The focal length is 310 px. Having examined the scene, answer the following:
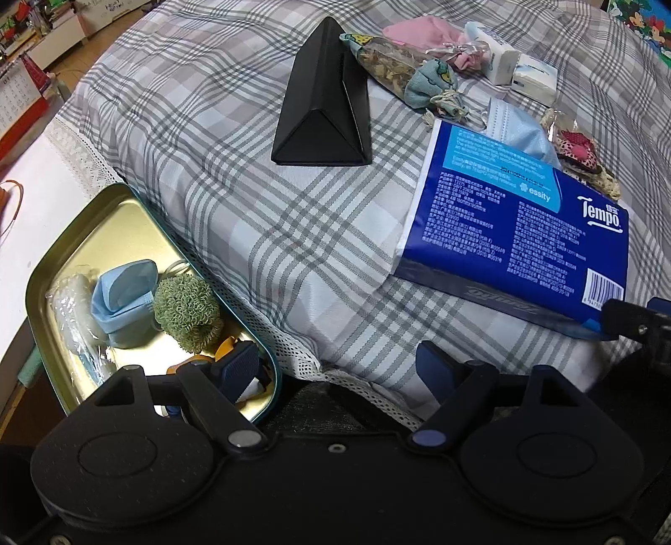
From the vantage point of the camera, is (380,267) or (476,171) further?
(380,267)

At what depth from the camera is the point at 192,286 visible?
224 millimetres

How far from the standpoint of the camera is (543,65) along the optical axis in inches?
9.76

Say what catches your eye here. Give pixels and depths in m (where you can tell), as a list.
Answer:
- clear plastic pack [71, 310]
- floral sachet [394, 63]: 0.218 m
- orange toy [227, 348]
- green knitted ball [187, 310]: 0.214 m
- white table [38, 176]
- gold tin tray [105, 218]: 0.292 m

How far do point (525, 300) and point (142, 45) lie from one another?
0.600 meters

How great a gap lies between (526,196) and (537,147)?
0.185ft

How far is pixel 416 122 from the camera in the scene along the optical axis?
0.237 m

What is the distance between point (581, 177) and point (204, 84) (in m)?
0.376

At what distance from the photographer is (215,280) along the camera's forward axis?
0.281 m

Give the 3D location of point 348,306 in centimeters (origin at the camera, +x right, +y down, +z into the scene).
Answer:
(0.7, 2.1, 19.9)

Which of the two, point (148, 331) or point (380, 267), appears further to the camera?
point (148, 331)

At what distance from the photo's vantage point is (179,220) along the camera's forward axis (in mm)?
265

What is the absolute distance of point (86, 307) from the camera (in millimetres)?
234

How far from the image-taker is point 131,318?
22.4 cm

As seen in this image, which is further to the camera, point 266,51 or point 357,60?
point 266,51

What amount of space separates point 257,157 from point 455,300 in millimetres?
185

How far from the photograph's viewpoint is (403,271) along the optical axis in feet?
0.610

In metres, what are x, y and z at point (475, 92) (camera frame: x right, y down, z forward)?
(0.138, -0.182, 0.254)
